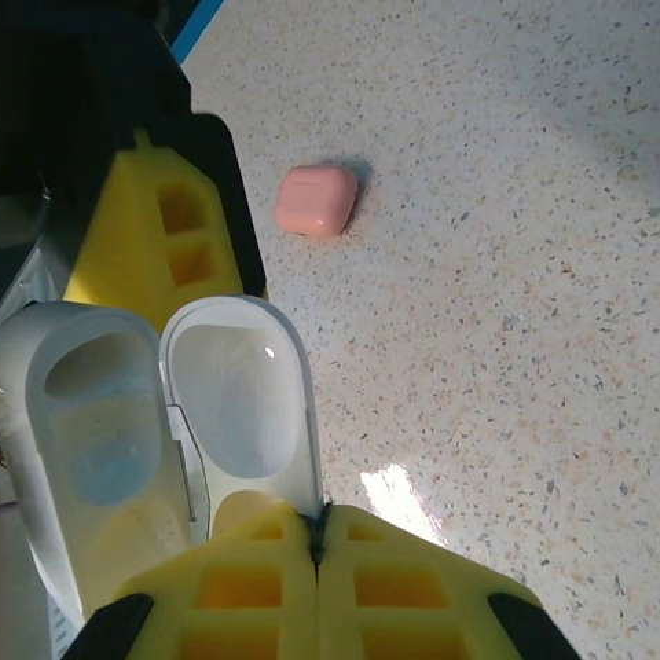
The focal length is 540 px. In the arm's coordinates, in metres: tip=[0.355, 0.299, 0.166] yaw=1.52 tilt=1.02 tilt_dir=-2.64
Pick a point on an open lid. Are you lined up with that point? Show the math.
Open lid: pixel (239, 399)
Spot straight below the gripper: (584, 530)
Gap right in the picture ~ 0.001 m
Gap up in the picture ~ 0.020 m
Picture right, in the arm's axes = (cos(yaw), sin(yaw)) = (cos(1.52), sin(1.52)) = (0.051, 0.999)
Picture up, in the arm's axes = (-sin(yaw), cos(yaw)) = (-0.999, 0.051)
Move = gap right * picture right + gap up * picture up = 0.001 * (0.051, 0.999) + 0.020 * (-0.999, 0.051) = (-0.020, 0.002) m
New position = tip + move = (0.355, 0.299) + (-0.020, 0.002) = (0.335, 0.301) m
Length of the move = sqrt((-0.020)**2 + 0.002**2) = 0.02010 m
Lined up (within 0.02 m)? 0.02010 >= 0.02, so no
